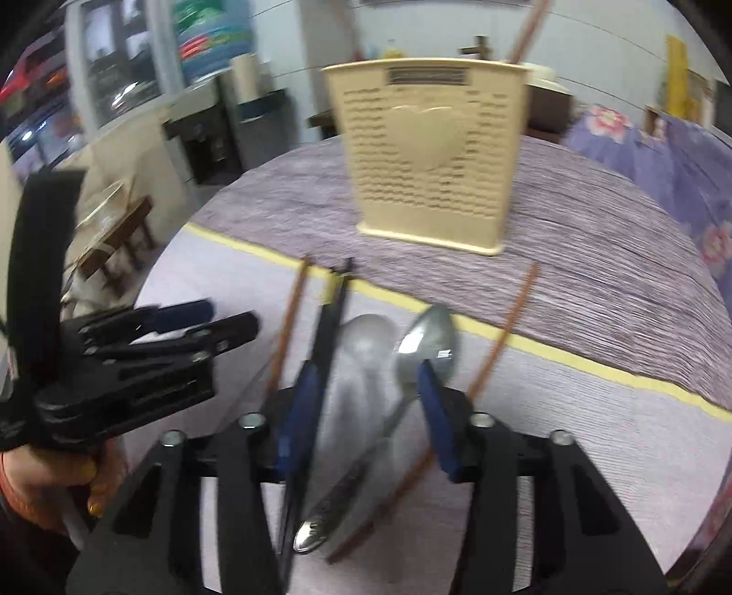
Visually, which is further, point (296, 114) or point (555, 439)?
point (296, 114)

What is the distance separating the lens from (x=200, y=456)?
0.06 m

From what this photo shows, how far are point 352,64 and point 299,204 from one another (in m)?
0.20

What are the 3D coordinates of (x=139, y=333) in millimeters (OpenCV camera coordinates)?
(-153, 26, 142)

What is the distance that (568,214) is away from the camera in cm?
25.3

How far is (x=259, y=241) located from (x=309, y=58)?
875 millimetres

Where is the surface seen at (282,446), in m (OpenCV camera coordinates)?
(-0.024, 0.043, 0.070)

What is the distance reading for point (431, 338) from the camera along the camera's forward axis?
0.15 meters

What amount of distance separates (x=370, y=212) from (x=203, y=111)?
858 mm

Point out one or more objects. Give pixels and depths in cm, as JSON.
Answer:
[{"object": "metal spoon", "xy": [426, 348], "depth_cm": 15.0}, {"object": "cream perforated utensil holder", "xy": [430, 156], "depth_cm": 17.9}, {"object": "grey spoon", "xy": [366, 339], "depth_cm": 18.1}]

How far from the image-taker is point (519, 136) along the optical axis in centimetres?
14.5

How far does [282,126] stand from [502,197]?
1.04 m

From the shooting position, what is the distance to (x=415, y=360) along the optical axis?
0.496ft

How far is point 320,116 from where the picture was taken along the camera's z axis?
2.632 ft

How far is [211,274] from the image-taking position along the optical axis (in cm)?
25.3

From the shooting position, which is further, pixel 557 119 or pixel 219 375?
pixel 557 119

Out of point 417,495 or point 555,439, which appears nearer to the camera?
point 555,439

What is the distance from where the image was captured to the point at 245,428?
0.234 ft
